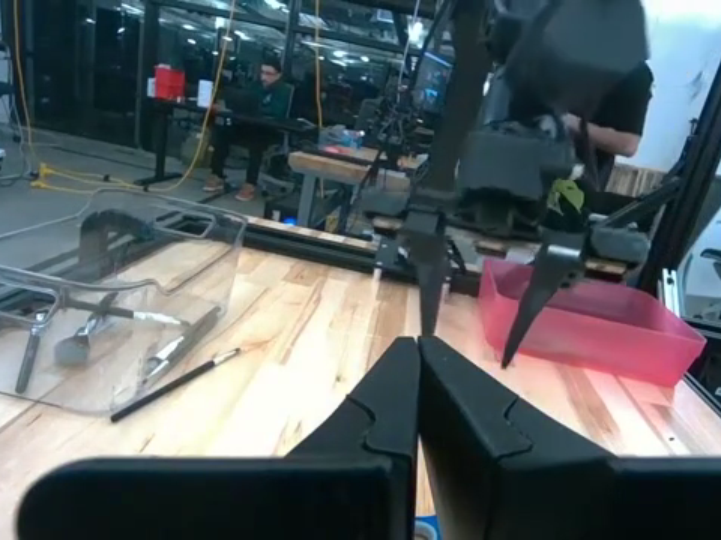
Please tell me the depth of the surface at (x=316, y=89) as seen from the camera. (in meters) Depth: 4.22 m.
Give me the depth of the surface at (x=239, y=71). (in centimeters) It's about 423 cm away.
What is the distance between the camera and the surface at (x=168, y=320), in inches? 17 in.
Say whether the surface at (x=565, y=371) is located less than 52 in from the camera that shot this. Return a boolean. True
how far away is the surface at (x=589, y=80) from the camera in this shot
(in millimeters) 262 mm from the camera.
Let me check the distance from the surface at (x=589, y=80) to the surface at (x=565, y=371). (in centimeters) About 42 cm apart.
